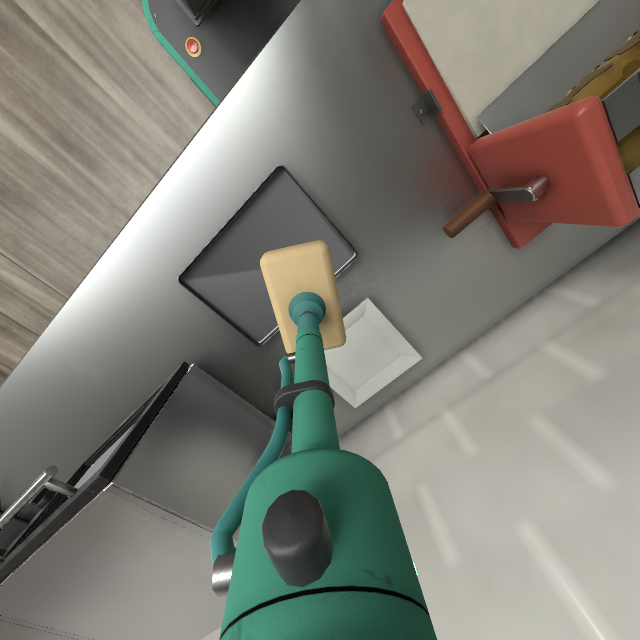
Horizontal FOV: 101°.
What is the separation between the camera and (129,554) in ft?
1.127

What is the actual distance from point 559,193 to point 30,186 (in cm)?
181.5

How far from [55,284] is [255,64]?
1584 millimetres

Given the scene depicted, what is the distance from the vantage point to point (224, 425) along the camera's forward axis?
46.6 cm

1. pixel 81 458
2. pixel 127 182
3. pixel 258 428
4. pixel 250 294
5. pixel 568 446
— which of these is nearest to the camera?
pixel 568 446

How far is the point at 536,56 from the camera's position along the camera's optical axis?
35.1 cm

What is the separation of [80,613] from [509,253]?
90.5 cm

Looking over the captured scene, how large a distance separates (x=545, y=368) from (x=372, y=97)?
19.19 inches

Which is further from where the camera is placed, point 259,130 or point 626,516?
point 259,130

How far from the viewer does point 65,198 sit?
117.9 centimetres

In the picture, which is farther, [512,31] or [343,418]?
[343,418]

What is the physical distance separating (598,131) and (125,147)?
4.920ft

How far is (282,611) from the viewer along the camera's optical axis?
4.4 centimetres

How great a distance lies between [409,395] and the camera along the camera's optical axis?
57.5 centimetres

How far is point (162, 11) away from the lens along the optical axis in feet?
2.558

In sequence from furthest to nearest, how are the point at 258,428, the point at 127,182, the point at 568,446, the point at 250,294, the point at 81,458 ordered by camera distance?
1. the point at 127,182
2. the point at 81,458
3. the point at 258,428
4. the point at 250,294
5. the point at 568,446

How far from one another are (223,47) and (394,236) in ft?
2.950

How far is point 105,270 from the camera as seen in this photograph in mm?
449

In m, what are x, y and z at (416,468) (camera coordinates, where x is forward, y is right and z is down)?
(0.454, 0.166, 0.256)

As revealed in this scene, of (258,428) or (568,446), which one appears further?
(258,428)

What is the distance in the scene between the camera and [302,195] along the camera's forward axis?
0.421 meters

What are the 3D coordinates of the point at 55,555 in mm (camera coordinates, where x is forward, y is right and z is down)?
(334, -336, 299)

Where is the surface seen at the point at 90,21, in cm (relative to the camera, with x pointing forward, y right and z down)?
(96.2, -83.7, -108.9)
